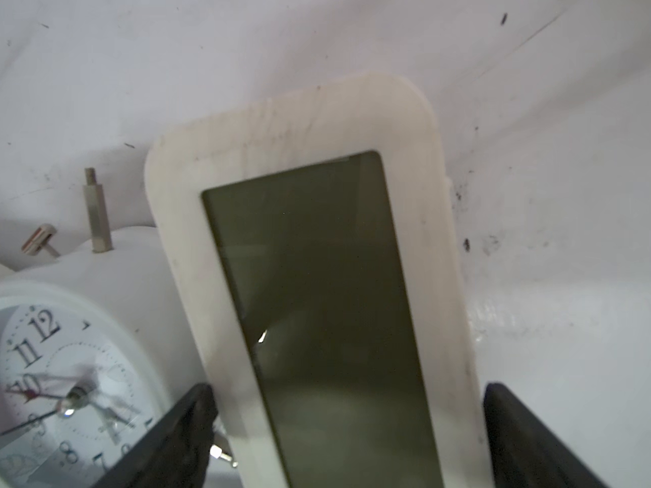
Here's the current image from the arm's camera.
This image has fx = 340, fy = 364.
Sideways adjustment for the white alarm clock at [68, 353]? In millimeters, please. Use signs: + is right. -90
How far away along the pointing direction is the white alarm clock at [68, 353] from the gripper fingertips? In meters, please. 0.015
